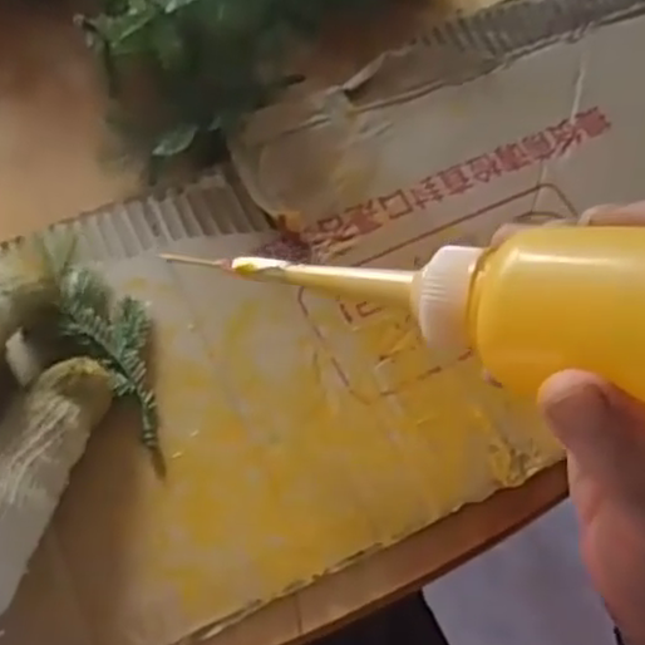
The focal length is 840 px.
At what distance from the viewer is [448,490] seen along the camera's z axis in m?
0.29

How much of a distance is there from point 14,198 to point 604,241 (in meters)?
0.24

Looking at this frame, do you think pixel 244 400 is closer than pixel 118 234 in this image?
Yes

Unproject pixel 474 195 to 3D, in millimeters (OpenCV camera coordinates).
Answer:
(63, -52, 351)

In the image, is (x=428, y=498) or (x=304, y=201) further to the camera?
(x=304, y=201)

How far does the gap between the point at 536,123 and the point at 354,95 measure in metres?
0.08

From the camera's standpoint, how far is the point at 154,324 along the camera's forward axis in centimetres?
31.9

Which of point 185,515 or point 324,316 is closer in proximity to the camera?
point 185,515

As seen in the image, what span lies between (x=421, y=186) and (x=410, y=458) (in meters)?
0.12

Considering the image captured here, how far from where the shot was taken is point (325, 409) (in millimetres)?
307

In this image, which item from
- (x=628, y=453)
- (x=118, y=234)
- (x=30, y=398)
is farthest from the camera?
(x=118, y=234)

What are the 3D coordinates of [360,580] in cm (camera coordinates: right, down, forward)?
(1.3, 8.9, 28.5)

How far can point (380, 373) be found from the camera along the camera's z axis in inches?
12.33

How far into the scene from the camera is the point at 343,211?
34.3cm

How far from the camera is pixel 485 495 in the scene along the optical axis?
11.52 inches

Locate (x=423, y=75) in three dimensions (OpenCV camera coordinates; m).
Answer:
(0.045, -0.109, 0.378)

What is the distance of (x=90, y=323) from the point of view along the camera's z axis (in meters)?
0.30

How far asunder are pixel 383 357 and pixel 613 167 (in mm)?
133

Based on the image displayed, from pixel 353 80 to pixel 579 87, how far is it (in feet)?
0.33

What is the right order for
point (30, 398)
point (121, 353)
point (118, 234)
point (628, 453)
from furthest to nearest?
point (118, 234)
point (121, 353)
point (30, 398)
point (628, 453)

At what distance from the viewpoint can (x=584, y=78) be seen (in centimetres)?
38.1

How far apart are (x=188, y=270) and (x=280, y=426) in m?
0.07

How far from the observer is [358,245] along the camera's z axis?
33.8 centimetres
